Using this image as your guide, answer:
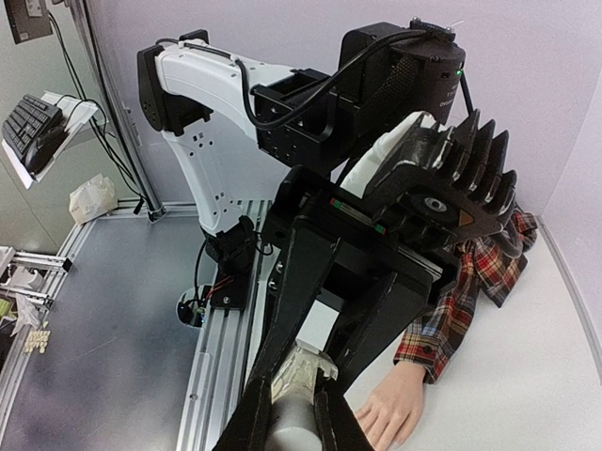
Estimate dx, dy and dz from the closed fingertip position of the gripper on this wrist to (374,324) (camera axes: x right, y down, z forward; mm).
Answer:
(31, -10, 35)

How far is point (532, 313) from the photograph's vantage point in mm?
528

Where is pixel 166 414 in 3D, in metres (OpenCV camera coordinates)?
(-0.216, 0.319, 0.454)

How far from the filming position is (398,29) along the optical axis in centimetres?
16.5

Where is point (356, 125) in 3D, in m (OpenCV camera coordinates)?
(0.038, -0.061, 0.188)

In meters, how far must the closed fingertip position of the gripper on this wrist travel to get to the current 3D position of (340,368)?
0.036

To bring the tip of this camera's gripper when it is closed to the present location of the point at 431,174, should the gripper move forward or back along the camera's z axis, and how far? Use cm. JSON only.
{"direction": "back", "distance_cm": 2.1}

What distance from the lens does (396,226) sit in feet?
0.354

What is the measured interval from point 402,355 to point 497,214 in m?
0.470

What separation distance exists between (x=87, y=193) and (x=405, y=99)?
91.4cm

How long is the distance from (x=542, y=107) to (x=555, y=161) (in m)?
0.168

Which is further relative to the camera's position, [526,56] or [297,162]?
[526,56]

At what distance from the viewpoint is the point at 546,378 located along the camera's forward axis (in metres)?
0.429

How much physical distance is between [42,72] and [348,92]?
1092 mm

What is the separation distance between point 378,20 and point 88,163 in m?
1.177

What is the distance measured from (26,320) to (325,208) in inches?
32.05

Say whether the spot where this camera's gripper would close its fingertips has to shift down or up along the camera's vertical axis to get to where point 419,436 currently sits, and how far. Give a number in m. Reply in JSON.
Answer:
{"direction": "down", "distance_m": 0.279}

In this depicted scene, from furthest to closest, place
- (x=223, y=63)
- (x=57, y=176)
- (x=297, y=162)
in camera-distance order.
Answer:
(x=57, y=176)
(x=223, y=63)
(x=297, y=162)

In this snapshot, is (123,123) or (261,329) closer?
(261,329)

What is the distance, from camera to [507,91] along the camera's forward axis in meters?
0.513

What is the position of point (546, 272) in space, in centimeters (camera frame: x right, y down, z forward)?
(58.7, 10.9, 59.0)

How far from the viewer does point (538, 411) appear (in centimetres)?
39.1

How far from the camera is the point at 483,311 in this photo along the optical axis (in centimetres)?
55.0

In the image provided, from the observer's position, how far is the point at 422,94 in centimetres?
15.4

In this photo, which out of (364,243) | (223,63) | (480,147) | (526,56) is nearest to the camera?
(480,147)

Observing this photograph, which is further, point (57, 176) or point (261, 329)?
point (57, 176)

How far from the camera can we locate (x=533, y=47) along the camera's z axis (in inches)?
17.19
